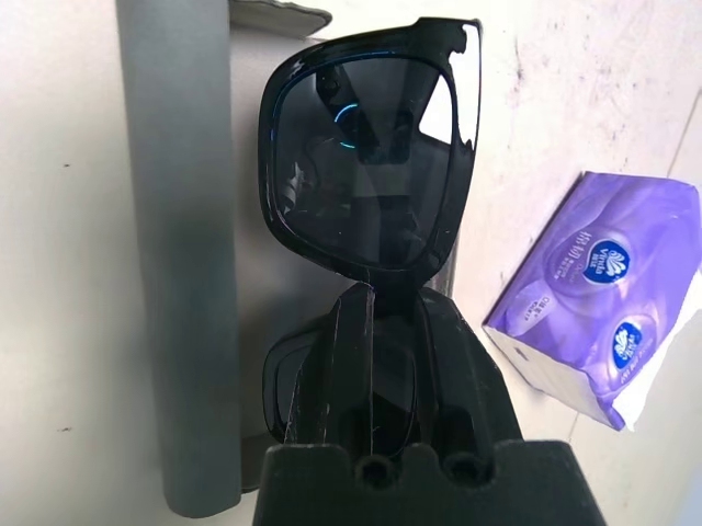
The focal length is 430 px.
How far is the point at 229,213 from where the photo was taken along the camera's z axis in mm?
116

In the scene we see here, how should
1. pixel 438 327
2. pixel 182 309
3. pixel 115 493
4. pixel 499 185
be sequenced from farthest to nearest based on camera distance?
pixel 499 185 → pixel 115 493 → pixel 182 309 → pixel 438 327

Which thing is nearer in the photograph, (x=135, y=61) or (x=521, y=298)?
(x=135, y=61)

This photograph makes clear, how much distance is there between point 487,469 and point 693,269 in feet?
0.813

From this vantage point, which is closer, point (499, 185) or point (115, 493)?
point (115, 493)

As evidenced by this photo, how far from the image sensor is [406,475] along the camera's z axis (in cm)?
5.9

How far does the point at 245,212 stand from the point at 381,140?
0.200 feet

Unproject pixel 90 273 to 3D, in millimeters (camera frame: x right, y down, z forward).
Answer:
(-72, 3, 121)

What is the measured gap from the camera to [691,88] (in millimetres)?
329

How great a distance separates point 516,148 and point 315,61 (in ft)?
0.518

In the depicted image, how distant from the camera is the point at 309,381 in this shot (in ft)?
0.292

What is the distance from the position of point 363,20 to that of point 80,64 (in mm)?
92

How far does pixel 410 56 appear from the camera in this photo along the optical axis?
0.097m

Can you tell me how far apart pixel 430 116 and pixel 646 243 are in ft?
0.577

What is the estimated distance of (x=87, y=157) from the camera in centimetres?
11.3

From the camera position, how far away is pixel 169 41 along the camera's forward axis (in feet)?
0.325

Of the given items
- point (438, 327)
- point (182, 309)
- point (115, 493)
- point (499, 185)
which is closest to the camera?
point (438, 327)

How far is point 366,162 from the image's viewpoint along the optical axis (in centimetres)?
10.6

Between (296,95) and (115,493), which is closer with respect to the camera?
(296,95)

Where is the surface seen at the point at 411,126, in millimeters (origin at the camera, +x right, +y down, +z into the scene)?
(16, -32, 103)

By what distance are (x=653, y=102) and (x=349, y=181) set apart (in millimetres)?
302

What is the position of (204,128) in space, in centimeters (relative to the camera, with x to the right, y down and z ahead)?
(-3.5, -3.3, 10.7)

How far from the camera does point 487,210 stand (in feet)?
0.728
